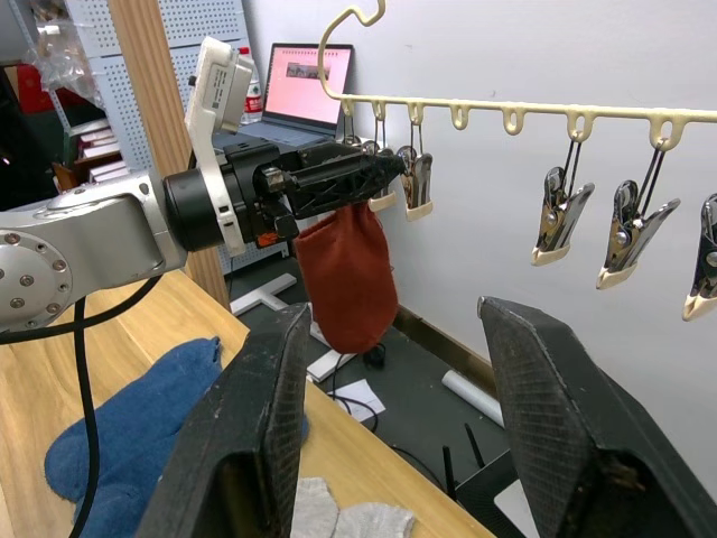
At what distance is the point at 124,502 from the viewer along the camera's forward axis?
12.08 inches

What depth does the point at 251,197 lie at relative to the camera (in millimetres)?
252

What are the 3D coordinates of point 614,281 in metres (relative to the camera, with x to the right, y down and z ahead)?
(0.124, 0.009, 0.211)

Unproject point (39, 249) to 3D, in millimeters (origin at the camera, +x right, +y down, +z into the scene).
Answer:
(-163, -7, 217)

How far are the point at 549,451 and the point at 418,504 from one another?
11.28 inches

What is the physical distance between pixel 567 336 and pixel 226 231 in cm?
21.1

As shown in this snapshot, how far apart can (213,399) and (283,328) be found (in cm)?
2.0

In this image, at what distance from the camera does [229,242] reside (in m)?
0.26

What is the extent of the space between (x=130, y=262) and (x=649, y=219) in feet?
0.87

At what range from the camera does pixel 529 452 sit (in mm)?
78

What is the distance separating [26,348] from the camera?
487 millimetres

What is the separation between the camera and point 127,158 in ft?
4.42

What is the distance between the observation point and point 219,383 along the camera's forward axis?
0.07m

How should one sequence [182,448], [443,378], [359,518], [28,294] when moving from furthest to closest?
[443,378] > [359,518] > [28,294] > [182,448]

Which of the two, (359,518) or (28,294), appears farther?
(359,518)

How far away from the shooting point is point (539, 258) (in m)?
0.24

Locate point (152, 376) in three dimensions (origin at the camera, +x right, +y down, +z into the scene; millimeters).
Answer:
(-207, 111, 428)

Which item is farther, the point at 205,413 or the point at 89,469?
the point at 89,469

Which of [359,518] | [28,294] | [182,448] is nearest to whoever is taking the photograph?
[182,448]

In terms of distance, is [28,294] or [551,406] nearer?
[551,406]

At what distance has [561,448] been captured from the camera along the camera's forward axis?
65 millimetres

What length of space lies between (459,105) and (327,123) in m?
1.05

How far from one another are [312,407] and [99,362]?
247 mm
